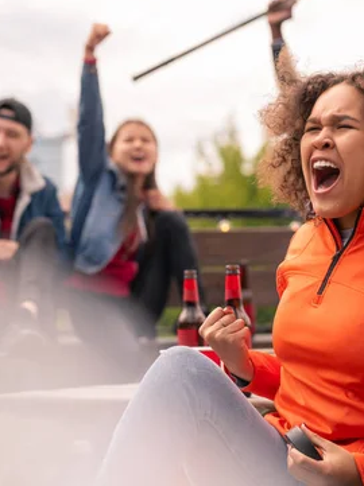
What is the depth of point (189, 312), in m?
3.03
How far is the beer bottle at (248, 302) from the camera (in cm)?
432.0
